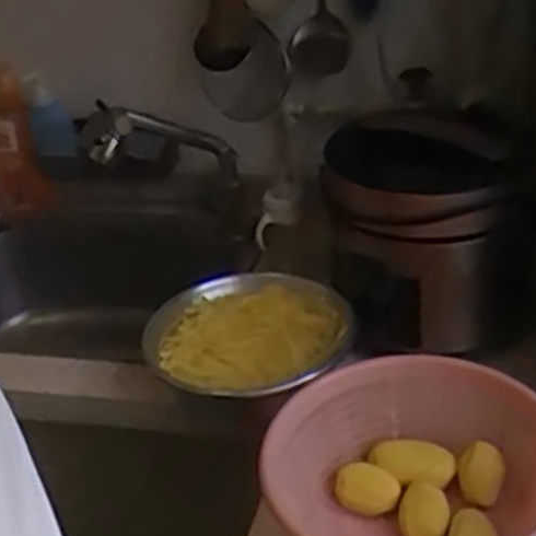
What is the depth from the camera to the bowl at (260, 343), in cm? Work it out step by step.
Opposite edges: (141, 336), (353, 334)
Physical size across the line of sight ~ 26.0 cm
Size in pixels = sqrt((353 - 141)**2 + (336 - 334)**2) = 212 px
Focal length ~ 840 px
Depth = focal length * physical size / size in pixels = 840 * 26.0 / 212 = 103.0 cm
